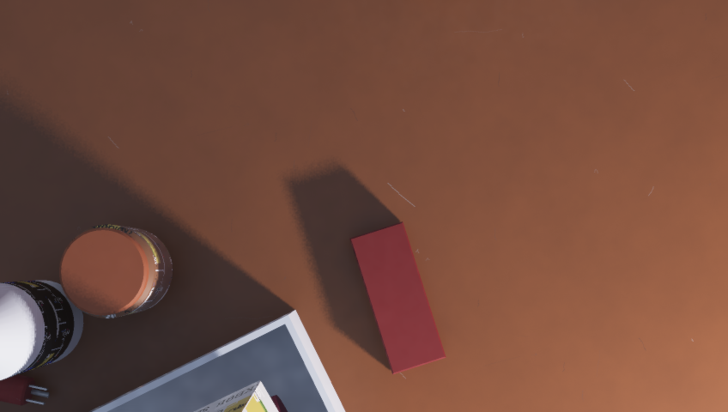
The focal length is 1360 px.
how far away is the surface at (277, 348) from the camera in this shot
About 122.7 cm from the camera.
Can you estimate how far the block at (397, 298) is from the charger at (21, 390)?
33.9 cm
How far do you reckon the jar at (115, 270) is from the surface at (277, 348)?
~19.4 cm
